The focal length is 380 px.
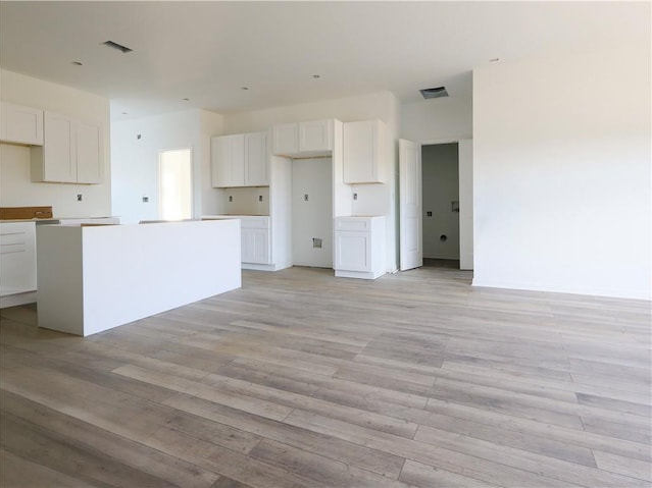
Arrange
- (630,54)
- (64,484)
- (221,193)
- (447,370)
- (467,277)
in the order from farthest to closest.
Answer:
(221,193), (467,277), (630,54), (447,370), (64,484)

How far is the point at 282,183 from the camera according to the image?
6.65 meters

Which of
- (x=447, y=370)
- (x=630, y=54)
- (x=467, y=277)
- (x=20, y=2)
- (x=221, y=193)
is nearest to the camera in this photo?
(x=447, y=370)

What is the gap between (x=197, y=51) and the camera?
14.3 ft

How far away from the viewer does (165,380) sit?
2.32m

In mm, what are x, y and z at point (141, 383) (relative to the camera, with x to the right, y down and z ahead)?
(-1117, 845, 2276)

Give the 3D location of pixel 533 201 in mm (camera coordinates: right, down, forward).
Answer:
(2617, -543, 4761)

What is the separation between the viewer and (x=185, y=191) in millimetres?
7636

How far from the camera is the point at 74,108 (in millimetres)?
5686

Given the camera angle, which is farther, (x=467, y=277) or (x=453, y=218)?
(x=453, y=218)

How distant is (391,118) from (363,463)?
5543 mm

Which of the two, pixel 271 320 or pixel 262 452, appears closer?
pixel 262 452

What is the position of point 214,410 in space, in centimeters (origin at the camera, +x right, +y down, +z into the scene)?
(-58, 87, 197)

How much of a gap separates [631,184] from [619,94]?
1054mm

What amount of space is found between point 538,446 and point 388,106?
5380 millimetres

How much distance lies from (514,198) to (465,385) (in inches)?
134

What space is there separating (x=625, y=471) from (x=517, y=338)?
1582 mm

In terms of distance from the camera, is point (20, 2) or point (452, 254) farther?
point (452, 254)

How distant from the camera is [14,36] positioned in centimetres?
391

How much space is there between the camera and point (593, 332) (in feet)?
10.3

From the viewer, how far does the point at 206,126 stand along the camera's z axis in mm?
7059

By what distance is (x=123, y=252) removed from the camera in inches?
135

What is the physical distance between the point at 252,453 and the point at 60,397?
1.26m
